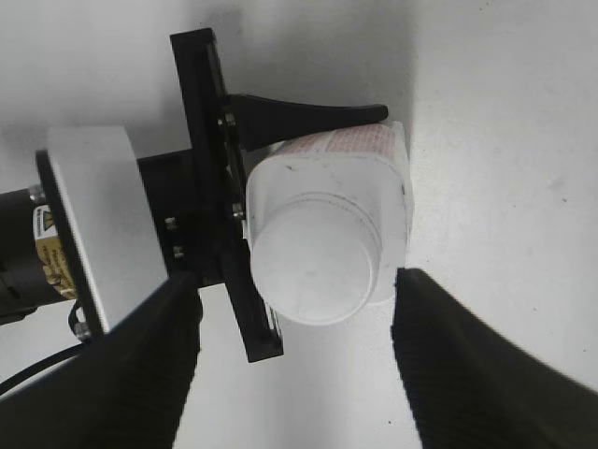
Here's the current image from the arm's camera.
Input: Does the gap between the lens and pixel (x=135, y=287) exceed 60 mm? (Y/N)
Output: Y
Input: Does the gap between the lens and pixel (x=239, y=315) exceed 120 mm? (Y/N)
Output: Y
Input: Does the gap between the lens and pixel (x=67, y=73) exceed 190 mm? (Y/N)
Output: Y
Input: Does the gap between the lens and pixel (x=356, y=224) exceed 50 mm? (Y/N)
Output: Y
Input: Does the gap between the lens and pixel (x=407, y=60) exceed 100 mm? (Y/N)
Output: Y
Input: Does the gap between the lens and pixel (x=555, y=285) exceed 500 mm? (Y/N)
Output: N
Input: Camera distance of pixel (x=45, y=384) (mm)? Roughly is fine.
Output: about 71 mm
